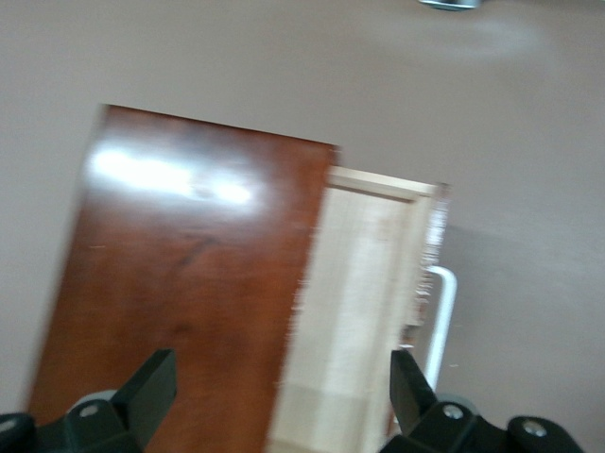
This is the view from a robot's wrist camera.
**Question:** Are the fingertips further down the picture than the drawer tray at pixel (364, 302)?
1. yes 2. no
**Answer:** 1

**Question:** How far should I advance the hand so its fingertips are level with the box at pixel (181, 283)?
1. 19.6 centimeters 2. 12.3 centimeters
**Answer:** 1

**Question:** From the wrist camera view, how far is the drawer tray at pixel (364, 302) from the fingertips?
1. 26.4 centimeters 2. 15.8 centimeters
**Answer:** 1

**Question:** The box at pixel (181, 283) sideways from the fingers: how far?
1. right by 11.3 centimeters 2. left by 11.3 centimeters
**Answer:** 2

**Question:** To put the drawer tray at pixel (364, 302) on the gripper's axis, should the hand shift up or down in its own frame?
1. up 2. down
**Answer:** 2

